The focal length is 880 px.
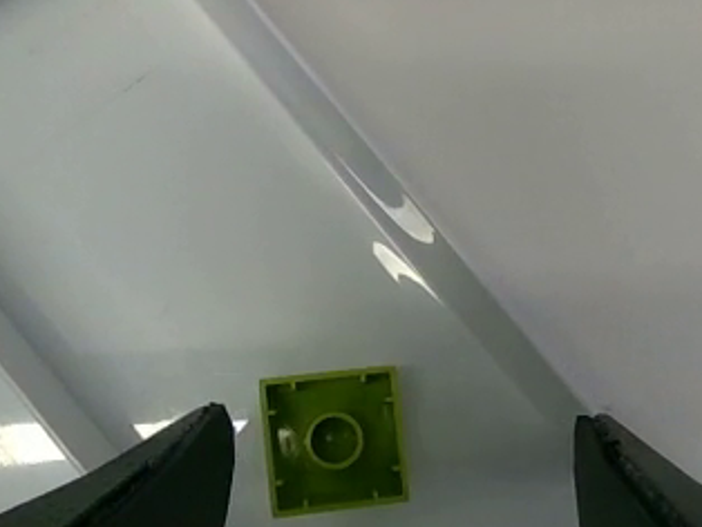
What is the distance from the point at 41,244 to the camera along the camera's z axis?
0.742 feet

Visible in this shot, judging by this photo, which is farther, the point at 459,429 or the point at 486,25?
the point at 486,25

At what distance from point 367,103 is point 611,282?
0.081 metres

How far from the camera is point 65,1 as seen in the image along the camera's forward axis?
237 mm

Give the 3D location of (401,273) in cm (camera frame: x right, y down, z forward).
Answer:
(1.3, 0.3, 22.8)

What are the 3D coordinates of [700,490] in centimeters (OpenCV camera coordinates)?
(4.2, 2.8, 10.1)

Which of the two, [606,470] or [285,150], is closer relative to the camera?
[606,470]

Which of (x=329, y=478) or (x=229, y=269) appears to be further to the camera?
(x=229, y=269)

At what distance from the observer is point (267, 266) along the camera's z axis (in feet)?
0.745

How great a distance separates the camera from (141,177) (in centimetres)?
23.0

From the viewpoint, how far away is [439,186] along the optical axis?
0.235m

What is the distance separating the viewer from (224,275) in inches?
8.92

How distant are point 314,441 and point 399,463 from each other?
0.020m

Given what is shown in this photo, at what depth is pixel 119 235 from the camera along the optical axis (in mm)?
227

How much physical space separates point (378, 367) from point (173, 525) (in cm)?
9.0

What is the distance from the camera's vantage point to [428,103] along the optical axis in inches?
9.41

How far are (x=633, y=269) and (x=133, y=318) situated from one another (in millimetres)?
132

